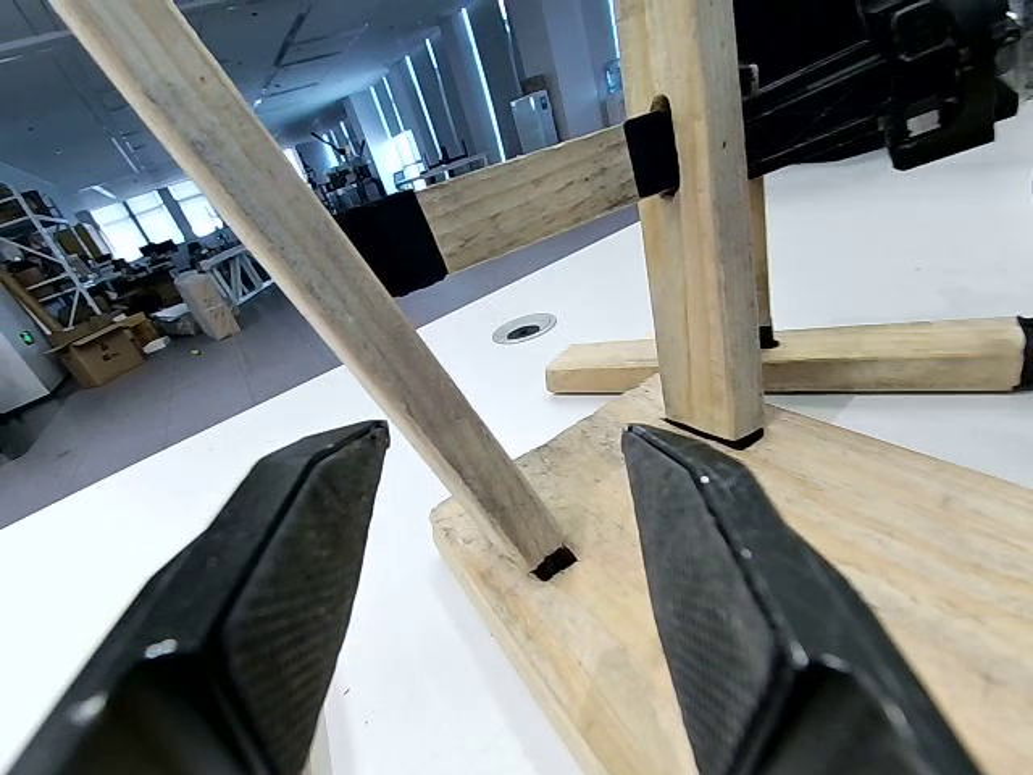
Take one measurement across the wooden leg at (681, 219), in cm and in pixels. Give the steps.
True span ≈ 3.5 cm
Edges: (642, 223), (743, 214)
Span in pixels = √((743 − 642)² + (223 − 214)²) = 101 px
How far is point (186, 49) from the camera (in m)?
0.118
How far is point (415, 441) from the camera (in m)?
0.140
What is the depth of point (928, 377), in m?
0.213
